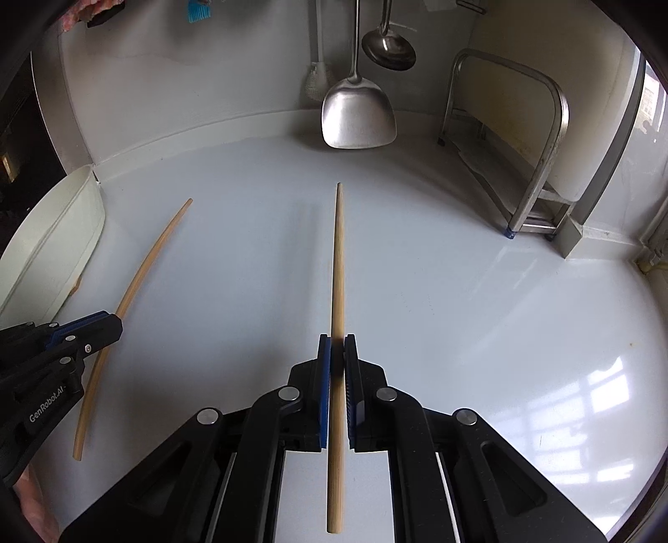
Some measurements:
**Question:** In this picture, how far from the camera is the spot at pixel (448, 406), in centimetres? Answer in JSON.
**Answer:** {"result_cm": 13.2}

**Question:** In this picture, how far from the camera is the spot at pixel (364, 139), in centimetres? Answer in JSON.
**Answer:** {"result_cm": 28.2}

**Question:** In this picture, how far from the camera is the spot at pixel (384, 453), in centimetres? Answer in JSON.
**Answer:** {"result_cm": 11.8}

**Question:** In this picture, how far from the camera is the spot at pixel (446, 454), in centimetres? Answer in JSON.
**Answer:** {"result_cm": 6.1}

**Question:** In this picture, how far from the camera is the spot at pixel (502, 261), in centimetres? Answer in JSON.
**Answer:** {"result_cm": 19.7}

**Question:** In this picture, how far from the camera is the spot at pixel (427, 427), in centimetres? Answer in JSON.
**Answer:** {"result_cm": 6.2}

